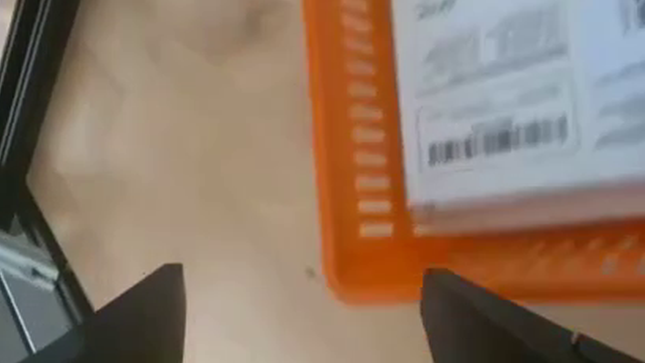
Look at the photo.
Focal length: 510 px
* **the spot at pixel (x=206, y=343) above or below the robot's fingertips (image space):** below
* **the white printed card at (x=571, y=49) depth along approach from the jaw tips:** 1.2 in
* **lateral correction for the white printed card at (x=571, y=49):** right by 2.4 in
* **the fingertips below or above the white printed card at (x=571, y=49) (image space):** below
